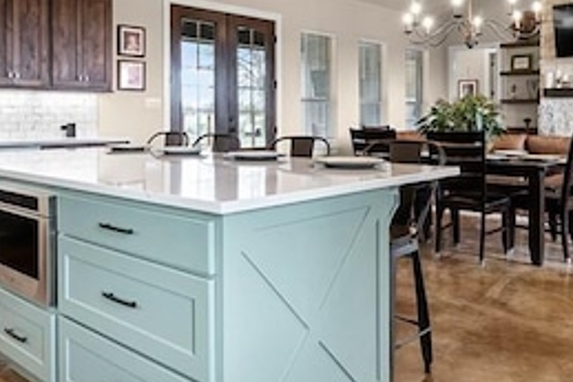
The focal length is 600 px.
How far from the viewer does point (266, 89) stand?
8220 millimetres

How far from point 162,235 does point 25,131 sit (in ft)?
14.6

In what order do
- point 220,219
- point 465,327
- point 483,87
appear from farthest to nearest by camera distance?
1. point 483,87
2. point 465,327
3. point 220,219

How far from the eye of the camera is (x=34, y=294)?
2348mm

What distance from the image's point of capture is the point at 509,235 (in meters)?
5.11

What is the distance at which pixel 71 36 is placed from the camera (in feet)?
18.1

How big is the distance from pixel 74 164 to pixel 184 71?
4.55 metres

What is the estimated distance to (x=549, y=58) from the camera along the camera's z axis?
9.32 m

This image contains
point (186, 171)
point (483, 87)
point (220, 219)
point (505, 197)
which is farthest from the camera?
point (483, 87)

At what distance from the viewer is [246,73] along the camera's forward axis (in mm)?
7925

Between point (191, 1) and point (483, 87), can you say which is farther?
point (483, 87)

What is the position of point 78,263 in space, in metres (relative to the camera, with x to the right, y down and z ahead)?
(-0.74, 0.24, 2.14)

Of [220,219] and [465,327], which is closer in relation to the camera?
[220,219]

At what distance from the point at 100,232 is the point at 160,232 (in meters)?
0.35

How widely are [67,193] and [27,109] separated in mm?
3948

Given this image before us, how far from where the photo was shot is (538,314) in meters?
3.63

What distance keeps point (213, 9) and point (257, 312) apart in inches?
244

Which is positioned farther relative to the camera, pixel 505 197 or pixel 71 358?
pixel 505 197

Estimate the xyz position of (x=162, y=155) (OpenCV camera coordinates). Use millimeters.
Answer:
(-702, -215, 3350)

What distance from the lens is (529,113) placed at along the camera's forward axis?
10.7 meters

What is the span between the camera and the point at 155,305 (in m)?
1.84

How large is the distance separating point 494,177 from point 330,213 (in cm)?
396

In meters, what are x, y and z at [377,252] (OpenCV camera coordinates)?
(0.32, 0.21, 2.27)
